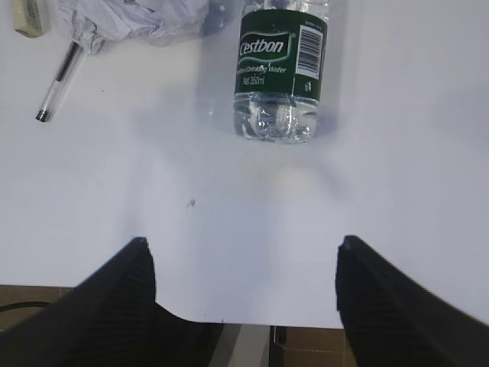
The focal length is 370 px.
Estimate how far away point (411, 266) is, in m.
0.292
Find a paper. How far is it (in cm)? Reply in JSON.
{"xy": [137, 19], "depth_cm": 27.0}
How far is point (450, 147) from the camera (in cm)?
28.8
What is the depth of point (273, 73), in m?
0.245
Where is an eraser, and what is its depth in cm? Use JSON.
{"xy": [27, 16], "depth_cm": 30.9}
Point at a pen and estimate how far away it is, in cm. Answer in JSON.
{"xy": [59, 85], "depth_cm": 32.5}
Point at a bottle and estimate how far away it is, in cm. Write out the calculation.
Position in the image: (279, 69)
Opposite edges: (237, 65), (322, 74)
Size in the image = √((322 - 237)² + (74 - 65)²) = 85 px
Real size ≈ 5.9 cm
Depth = focal length × real size / size in the image = 370 × 5.9 / 85 = 25.7 cm
